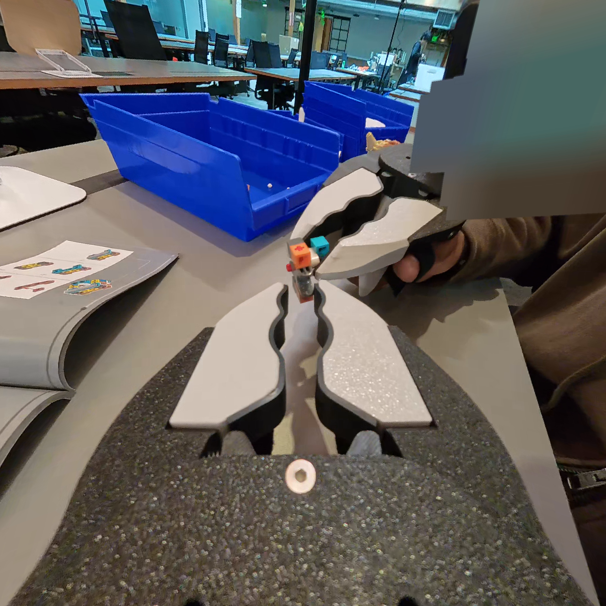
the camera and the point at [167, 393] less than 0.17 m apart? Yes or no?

yes

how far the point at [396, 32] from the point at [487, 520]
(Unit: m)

7.336 m

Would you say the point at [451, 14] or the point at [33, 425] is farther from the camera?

the point at [451, 14]

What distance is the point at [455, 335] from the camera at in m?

0.259 m

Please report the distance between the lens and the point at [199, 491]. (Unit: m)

0.047 m

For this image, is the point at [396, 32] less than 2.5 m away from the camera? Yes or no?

no

